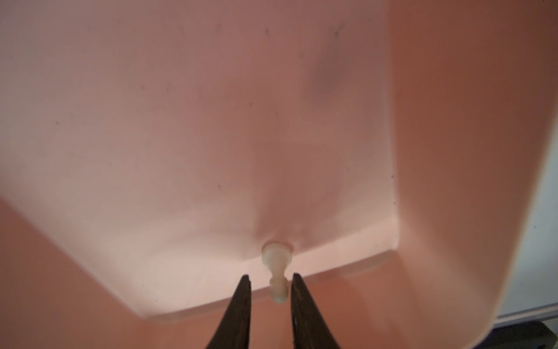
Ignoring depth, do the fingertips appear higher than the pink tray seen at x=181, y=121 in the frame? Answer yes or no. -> No.
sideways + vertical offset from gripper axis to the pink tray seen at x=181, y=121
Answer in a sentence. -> The gripper should go 3.2 cm left and 7.1 cm up.
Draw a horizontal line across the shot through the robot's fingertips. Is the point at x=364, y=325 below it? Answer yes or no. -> Yes.
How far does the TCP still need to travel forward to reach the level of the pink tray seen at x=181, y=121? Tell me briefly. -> 1.3 cm ahead.
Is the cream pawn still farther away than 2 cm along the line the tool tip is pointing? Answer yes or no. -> no
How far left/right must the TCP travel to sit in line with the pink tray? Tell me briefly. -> Estimate: 3.2 cm left.
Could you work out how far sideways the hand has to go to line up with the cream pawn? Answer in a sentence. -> It comes to 0.5 cm right.
